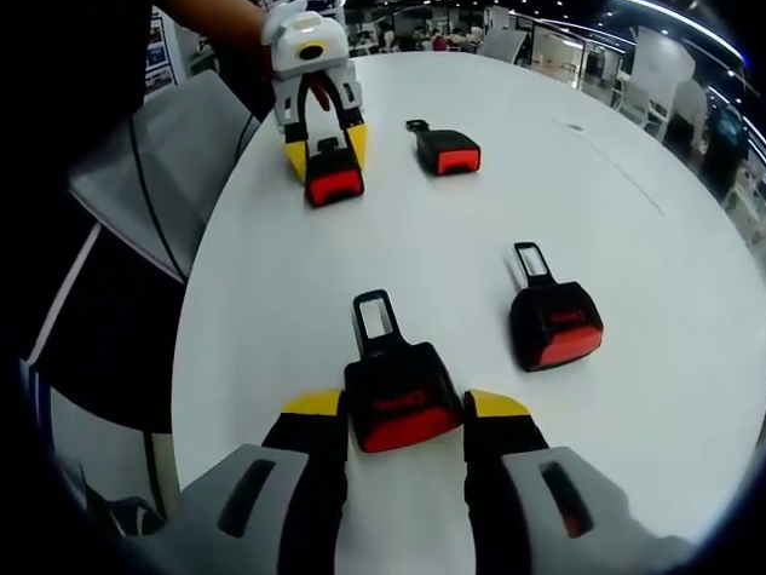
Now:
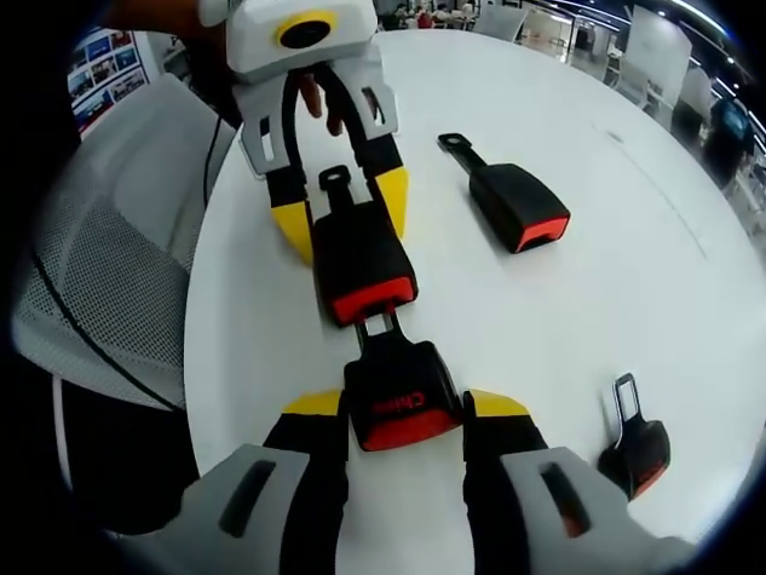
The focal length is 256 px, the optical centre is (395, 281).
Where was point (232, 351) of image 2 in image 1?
[241, 230]
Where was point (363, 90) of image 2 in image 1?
[343, 84]
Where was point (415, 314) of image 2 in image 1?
[361, 202]
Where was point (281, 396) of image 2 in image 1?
[265, 247]
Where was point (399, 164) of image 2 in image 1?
[362, 122]
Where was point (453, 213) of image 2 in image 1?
[402, 159]
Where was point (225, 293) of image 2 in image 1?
[244, 204]
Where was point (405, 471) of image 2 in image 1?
[332, 285]
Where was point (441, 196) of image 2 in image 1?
[397, 152]
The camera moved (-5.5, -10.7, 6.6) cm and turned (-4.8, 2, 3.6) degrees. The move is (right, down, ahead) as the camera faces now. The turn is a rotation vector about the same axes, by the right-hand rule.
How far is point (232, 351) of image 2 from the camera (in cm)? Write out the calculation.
Match in image 1: (241, 230)
Lens distortion: too large to triangulate
Estimated depth: about 14.4 cm
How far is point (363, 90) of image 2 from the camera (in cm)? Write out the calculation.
Match in image 1: (343, 84)
Lens distortion: too large to triangulate
Estimated depth: about 12.4 cm
